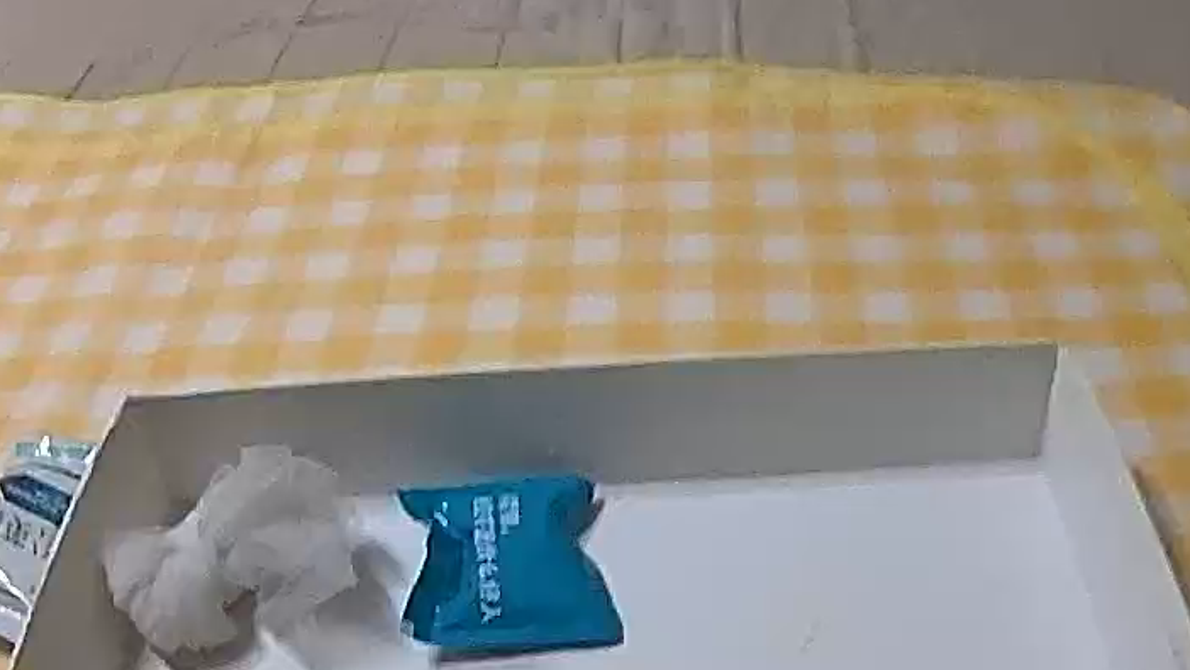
Which direction, right or left, would a robot push the blue-white packet at column 11, row 533 to get it to the blue packet at column 511, row 567?
right
To get to the white shallow box at column 578, row 414, what vertical direction in the photo does the blue-white packet at column 11, row 533 need to move in?
up
Hey, how would you shift the blue packet at column 511, row 567 so it ends up where the white shallow box at column 578, row 414 is? Use the camera's left/right, up/down and forward/back. (in centimeters)
right: 1.7 centimeters / up: 4.5 centimeters / forward: 3.1 centimeters
Is the width of the blue packet at column 511, row 567 small enough for fingers that open to 3 centimeters? Return a boolean.
false
